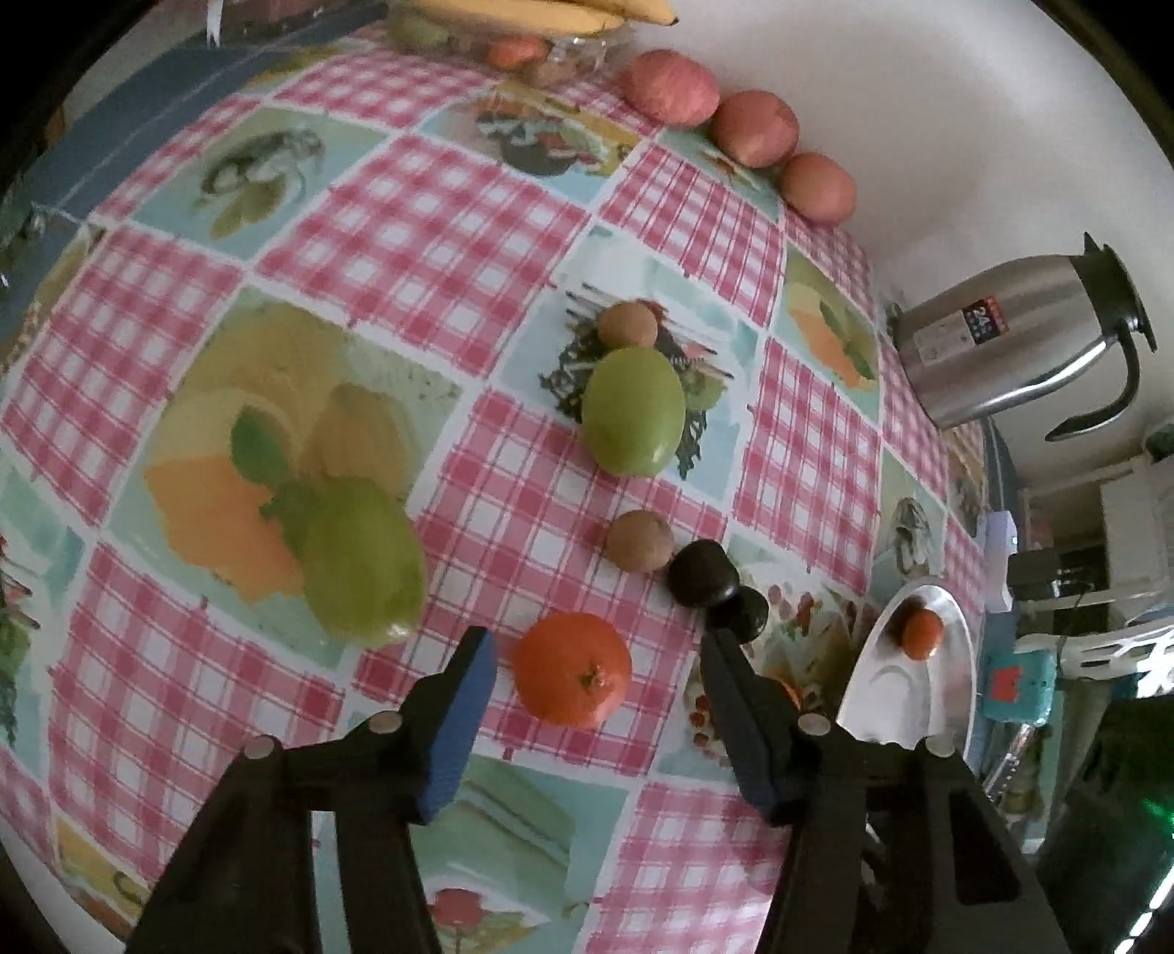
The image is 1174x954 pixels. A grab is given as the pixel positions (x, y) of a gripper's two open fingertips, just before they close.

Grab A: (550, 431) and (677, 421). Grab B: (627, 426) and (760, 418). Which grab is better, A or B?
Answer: A

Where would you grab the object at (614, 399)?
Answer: [[538, 435], [688, 426]]

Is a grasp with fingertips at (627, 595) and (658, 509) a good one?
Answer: Yes

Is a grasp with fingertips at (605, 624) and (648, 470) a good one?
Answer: No

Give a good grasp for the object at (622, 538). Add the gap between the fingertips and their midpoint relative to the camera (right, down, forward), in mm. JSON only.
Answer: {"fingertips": [[595, 505], [638, 595]], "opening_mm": 39, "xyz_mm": [9, 13, 172]}

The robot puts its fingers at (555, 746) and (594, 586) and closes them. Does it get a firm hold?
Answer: Yes

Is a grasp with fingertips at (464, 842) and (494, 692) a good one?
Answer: No

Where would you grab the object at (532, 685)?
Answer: [[525, 740], [595, 587]]

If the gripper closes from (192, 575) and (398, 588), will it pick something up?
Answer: No

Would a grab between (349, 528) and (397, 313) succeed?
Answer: No

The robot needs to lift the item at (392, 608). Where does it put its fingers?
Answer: [[281, 561], [457, 567]]

